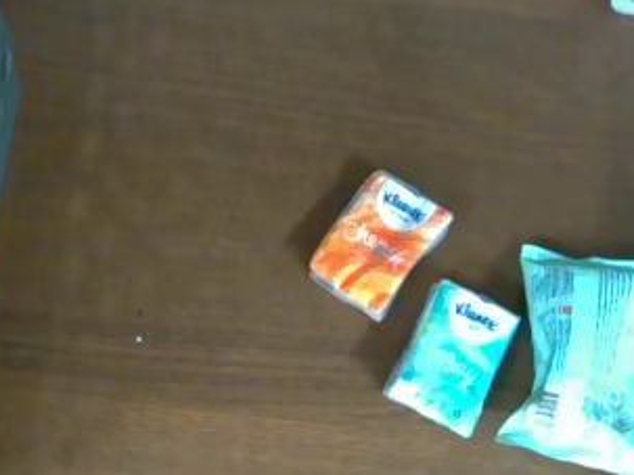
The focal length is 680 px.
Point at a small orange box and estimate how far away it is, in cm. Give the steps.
Location: (388, 231)
Endpoints: (341, 296), (417, 191)
Size in pixels = sqrt((417 - 341)**2 + (296 - 191)**2) = 130 px
True size ~ 7.7 cm
Distance = focal length * true size / size in pixels = 680 * 7.7 / 130 = 40.3 cm
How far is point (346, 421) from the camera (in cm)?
39.9
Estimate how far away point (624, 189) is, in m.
0.434
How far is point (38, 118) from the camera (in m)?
0.430
